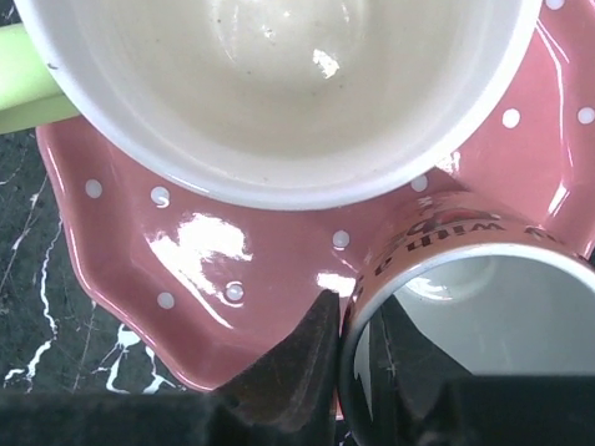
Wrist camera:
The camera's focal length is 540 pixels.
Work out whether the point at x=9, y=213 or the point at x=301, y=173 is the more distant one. the point at x=9, y=213
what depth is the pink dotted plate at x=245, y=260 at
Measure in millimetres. 202 millimeters
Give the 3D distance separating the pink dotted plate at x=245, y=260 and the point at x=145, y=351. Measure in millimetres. 58 millimeters
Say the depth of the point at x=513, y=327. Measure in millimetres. 156 millimeters
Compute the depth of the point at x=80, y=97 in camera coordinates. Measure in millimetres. 86 millimeters
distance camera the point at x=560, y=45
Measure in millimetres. 179 millimeters
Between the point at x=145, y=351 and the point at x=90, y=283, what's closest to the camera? the point at x=90, y=283
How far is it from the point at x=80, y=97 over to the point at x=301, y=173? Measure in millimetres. 35 millimeters
